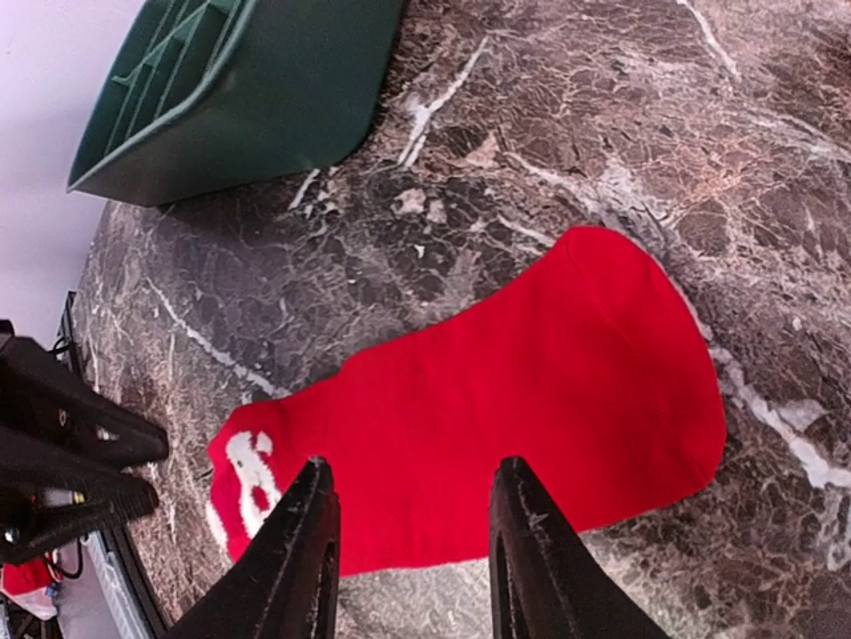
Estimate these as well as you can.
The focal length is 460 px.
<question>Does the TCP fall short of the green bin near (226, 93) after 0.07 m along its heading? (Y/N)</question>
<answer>Y</answer>
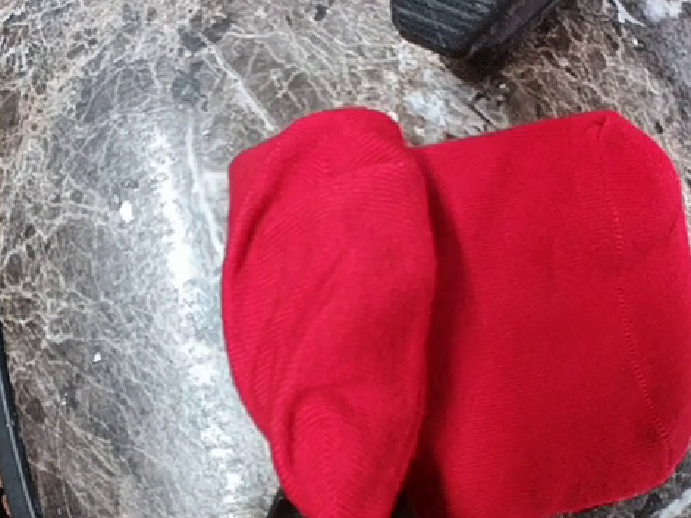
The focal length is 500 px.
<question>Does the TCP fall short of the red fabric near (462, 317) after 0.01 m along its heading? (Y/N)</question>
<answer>Y</answer>
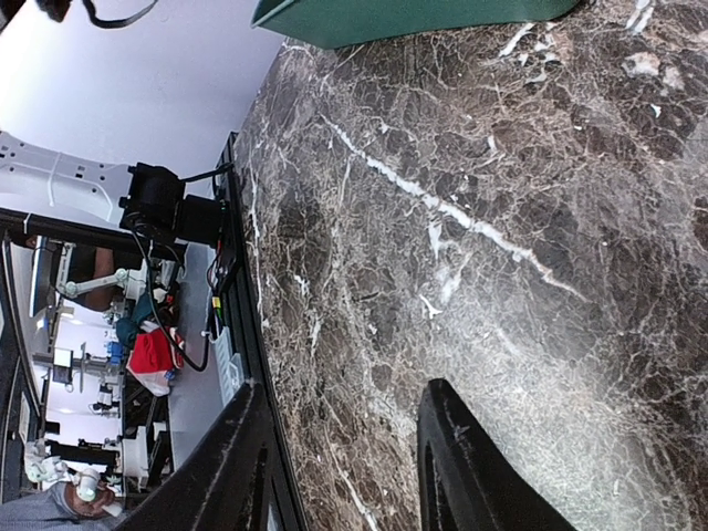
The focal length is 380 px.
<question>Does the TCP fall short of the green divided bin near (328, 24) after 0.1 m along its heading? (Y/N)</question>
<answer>Y</answer>
